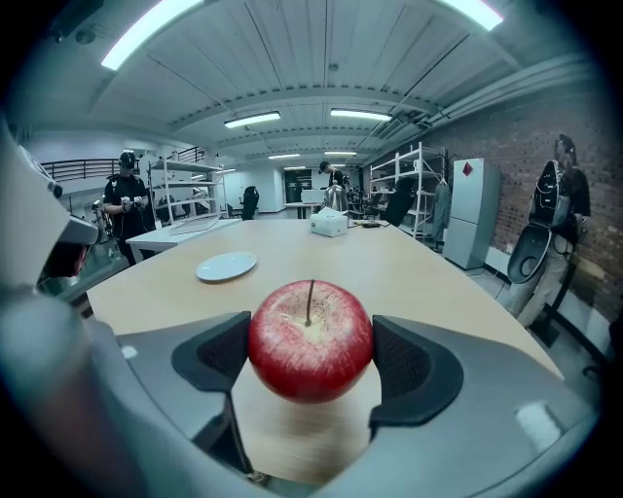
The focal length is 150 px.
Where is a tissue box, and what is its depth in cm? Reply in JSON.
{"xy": [329, 222], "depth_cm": 55.2}
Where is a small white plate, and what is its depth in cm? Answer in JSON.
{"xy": [224, 266], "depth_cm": 34.0}
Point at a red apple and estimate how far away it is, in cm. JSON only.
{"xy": [302, 367], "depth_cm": 5.6}
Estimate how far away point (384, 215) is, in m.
1.294
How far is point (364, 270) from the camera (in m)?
0.316
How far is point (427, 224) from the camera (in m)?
2.519
